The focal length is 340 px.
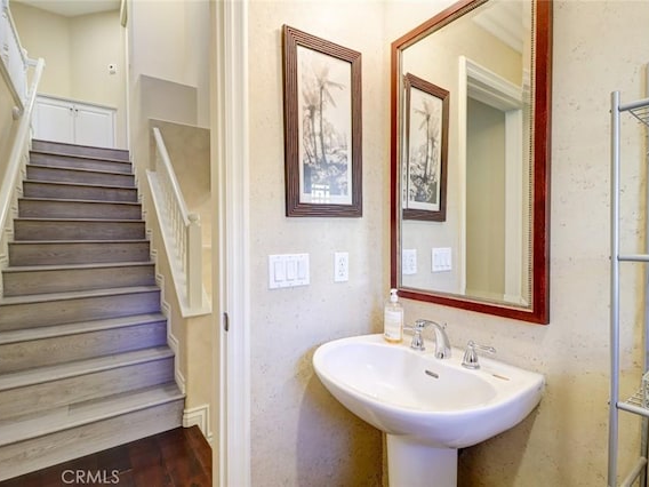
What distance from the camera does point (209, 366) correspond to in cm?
232

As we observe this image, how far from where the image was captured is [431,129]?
1346 millimetres

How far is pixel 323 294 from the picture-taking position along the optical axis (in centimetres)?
130

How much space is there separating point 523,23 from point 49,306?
10.3 ft

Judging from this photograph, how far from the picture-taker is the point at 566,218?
964 millimetres

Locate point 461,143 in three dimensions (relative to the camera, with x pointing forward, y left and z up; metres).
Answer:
(1.27, -0.49, 0.36)

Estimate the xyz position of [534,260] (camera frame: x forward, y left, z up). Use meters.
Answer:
(1.01, -0.60, -0.05)

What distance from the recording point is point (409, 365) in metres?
1.19

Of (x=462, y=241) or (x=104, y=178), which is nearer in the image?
(x=462, y=241)

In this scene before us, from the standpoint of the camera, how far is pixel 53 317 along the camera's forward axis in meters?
2.43

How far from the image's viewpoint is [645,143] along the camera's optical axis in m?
0.84

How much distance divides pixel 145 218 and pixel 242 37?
2878 mm

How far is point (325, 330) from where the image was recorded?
1.31m

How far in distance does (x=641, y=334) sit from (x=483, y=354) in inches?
15.6

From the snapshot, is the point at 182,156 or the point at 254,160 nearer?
the point at 254,160

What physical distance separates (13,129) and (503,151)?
367 cm

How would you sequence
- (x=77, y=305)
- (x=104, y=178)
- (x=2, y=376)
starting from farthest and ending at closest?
1. (x=104, y=178)
2. (x=77, y=305)
3. (x=2, y=376)

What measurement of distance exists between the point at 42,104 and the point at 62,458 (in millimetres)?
5119

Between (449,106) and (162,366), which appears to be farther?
(162,366)

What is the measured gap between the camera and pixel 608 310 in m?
0.89

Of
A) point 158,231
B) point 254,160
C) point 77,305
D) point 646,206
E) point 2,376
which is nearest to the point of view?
point 646,206

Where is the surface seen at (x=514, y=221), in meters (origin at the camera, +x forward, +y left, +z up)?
(1.08, -0.59, 0.07)

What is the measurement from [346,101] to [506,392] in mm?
1103
